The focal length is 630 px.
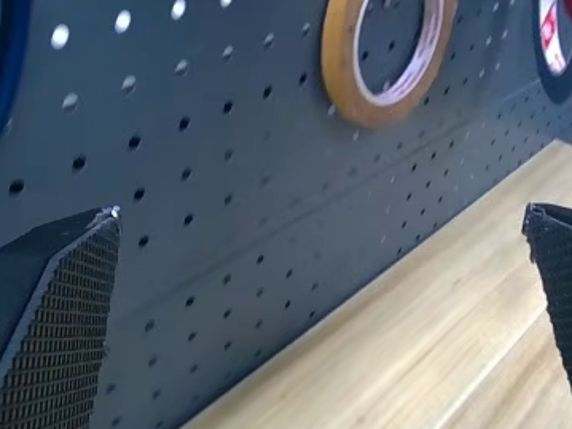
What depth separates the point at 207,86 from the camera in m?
0.25

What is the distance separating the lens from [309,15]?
27.0cm

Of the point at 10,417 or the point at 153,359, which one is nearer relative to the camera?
the point at 10,417

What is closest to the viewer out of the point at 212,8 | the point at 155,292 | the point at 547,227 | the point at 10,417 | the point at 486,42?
the point at 10,417

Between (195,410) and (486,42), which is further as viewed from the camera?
(486,42)

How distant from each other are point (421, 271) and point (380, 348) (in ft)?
0.26

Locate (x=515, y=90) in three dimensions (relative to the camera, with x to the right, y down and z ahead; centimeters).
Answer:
(17.6, -9.5, 48.1)

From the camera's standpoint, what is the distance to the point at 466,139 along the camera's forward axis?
456 millimetres

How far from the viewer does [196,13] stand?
225 mm

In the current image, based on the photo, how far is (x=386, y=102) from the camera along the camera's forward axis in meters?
0.32

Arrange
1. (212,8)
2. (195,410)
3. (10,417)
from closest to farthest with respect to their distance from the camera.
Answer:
(10,417)
(212,8)
(195,410)

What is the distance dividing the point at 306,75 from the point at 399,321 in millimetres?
190

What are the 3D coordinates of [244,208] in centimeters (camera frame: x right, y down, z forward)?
(-1.9, -0.3, 29.9)

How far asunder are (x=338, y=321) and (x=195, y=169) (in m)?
0.18

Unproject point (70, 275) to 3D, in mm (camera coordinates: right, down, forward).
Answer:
(-27, 8, 81)

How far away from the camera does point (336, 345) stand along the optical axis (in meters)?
0.39

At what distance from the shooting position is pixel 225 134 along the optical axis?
0.869 feet

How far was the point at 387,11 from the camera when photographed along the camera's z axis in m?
0.31

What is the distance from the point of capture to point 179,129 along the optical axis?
0.806 ft

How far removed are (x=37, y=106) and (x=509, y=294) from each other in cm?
34.5

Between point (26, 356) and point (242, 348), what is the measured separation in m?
0.29
